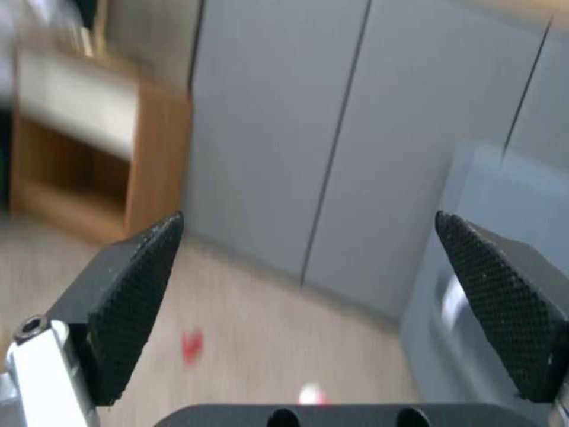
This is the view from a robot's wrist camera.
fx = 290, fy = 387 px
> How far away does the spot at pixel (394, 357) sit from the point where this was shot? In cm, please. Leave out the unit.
99.8
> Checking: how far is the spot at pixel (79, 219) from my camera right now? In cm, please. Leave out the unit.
95.3
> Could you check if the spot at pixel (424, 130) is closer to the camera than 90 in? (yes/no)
yes
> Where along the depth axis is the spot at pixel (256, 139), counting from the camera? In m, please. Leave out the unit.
1.128
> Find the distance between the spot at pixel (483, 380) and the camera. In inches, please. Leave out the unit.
21.8
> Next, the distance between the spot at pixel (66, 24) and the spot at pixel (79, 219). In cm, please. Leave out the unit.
49.1
